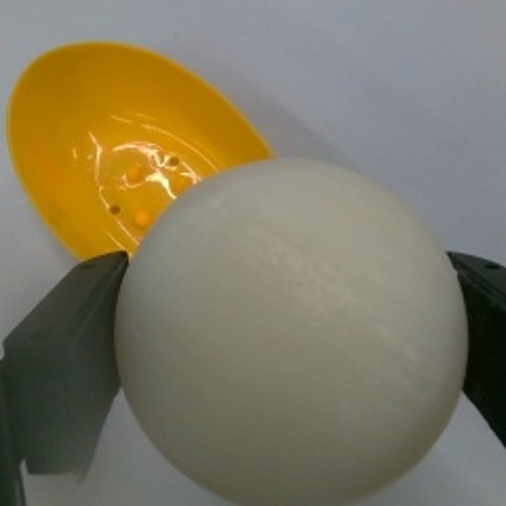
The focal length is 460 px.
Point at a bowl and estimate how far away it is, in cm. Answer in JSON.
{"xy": [104, 148], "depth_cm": 18.3}
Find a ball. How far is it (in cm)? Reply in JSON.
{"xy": [294, 325], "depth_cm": 7.2}
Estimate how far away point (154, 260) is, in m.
0.080
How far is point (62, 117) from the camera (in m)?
0.181
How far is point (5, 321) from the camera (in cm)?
20.4
